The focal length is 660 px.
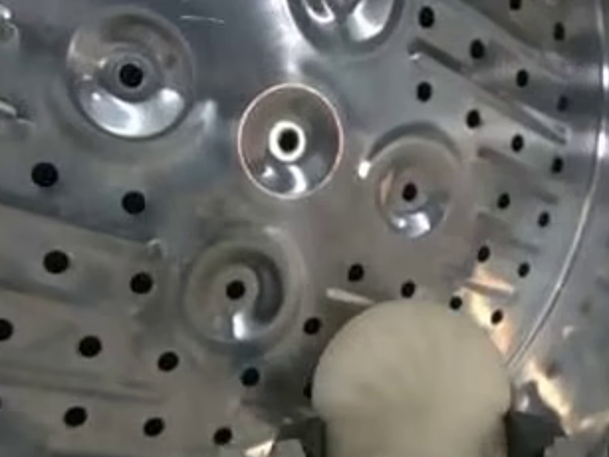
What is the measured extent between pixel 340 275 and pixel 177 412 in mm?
70

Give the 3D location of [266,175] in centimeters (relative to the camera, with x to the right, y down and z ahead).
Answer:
(-1.1, -1.6, 20.7)

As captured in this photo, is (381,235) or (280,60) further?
(381,235)

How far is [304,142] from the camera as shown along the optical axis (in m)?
0.215

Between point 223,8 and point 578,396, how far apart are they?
0.187 m

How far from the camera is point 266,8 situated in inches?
7.90

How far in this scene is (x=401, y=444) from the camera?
21.5 cm

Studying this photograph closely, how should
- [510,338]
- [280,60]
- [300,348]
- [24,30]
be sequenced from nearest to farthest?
[24,30] < [280,60] < [300,348] < [510,338]

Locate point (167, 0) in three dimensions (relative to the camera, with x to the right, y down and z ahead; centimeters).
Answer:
(-3.6, -6.2, 19.0)

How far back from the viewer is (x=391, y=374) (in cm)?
22.2

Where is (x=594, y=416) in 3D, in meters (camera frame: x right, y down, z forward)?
(0.110, 0.071, 0.232)

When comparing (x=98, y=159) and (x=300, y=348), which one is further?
(x=300, y=348)

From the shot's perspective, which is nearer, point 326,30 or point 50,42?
point 50,42

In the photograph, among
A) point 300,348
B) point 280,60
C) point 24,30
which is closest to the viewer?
point 24,30

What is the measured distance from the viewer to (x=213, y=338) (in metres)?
0.214

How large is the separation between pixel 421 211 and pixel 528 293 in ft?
0.202

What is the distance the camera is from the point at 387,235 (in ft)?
0.761

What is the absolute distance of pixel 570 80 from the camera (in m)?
0.248

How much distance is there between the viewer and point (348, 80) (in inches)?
8.39

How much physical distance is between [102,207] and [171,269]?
27mm

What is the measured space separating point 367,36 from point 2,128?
109 mm

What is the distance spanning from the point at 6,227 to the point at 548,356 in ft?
0.650

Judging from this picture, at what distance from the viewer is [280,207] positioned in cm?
21.0
